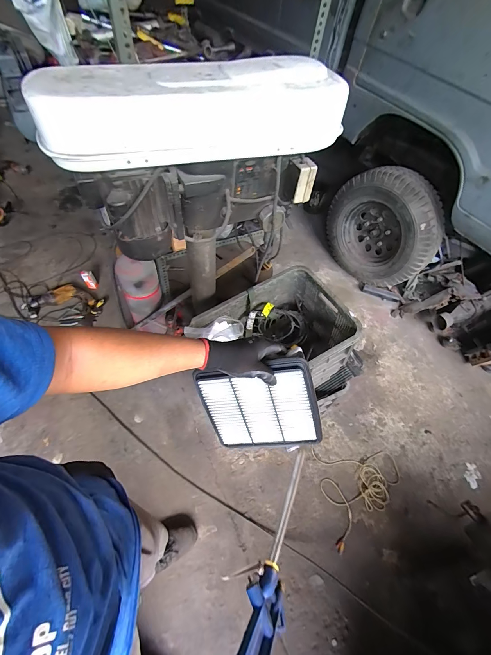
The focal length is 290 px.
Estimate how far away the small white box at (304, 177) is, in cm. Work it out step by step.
Opposite edges: (304, 156), (303, 203)
Real size: about 13.4 cm
Size in pixels = sqrt((304 - 303)^2 + (203 - 156)^2) = 47 px
Depth = focal length * real size / size in pixels = 290 * 13.4 / 47 = 82.7 cm
